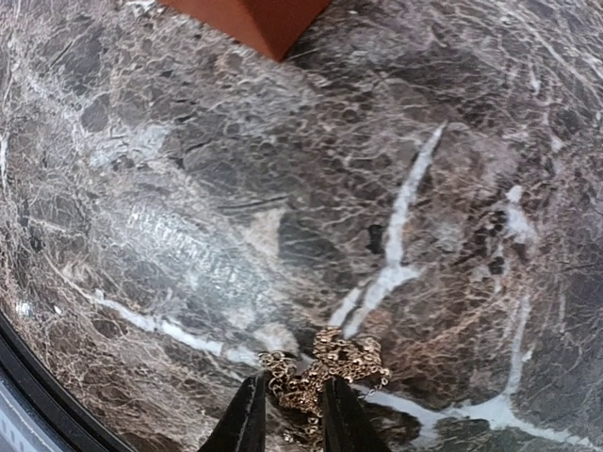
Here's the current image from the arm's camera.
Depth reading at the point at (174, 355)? 0.106 m
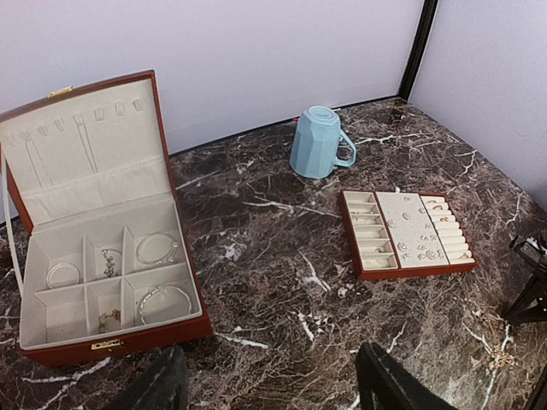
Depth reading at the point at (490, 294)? 0.364 m
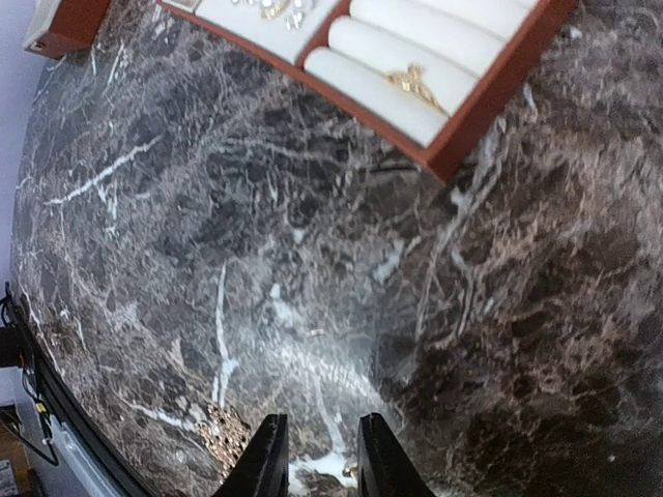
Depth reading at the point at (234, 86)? 0.159 m
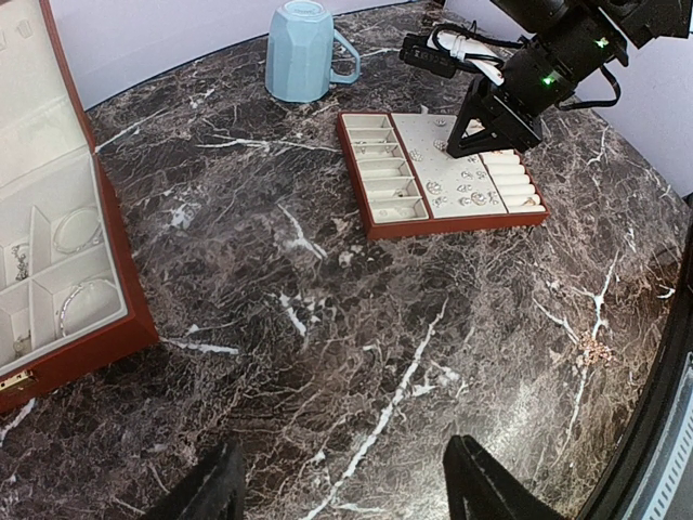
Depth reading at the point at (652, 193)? 0.468 m
